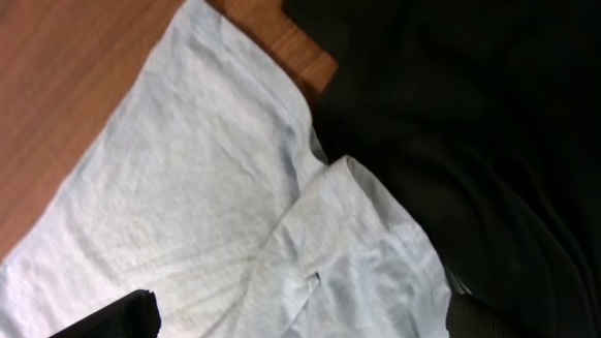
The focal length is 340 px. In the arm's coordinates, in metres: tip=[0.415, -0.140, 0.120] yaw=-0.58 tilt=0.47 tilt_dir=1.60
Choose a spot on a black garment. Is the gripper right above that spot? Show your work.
Black garment: at (476, 103)
Spot straight below the gripper: (356, 232)
Gap right in the picture ≈ 0.066 m
Gap up in the picture ≈ 0.077 m
Picture right, in the arm's axes = (cos(yaw), sin(yaw)) = (cos(-0.58), sin(-0.58)) = (0.836, -0.548)
Picture up, in the arm's axes = (-sin(yaw), cos(yaw)) = (0.548, 0.836)
Move = gap right × picture right + gap up × picture up = 0.066 × (0.836, -0.548) + 0.077 × (0.548, 0.836) = (0.097, 0.028) m
Target = tip + move = (0.415, -0.140) + (0.097, 0.028) = (0.512, -0.112) m
Length of the move = √(0.097² + 0.028²) = 0.101 m
Lined up (within 0.02 m)? 0.101 ≥ 0.02, so no
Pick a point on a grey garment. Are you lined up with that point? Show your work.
Grey garment: at (200, 213)
Spot straight below the gripper: (356, 232)
Gap right in the picture ≈ -0.121 m
Gap up in the picture ≈ 0.006 m
Picture right, in the arm's axes = (cos(yaw), sin(yaw)) = (cos(-0.58), sin(-0.58)) = (0.836, -0.548)
Picture up, in the arm's axes = (-sin(yaw), cos(yaw)) = (0.548, 0.836)
Move = gap right × picture right + gap up × picture up = -0.121 × (0.836, -0.548) + 0.006 × (0.548, 0.836) = (-0.098, 0.071) m
Target = tip + move = (0.415, -0.140) + (-0.098, 0.071) = (0.317, -0.069) m
Length of the move = √((-0.098)² + 0.071²) = 0.121 m
Lined up (within 0.02 m)? 0.121 ≥ 0.02, so no
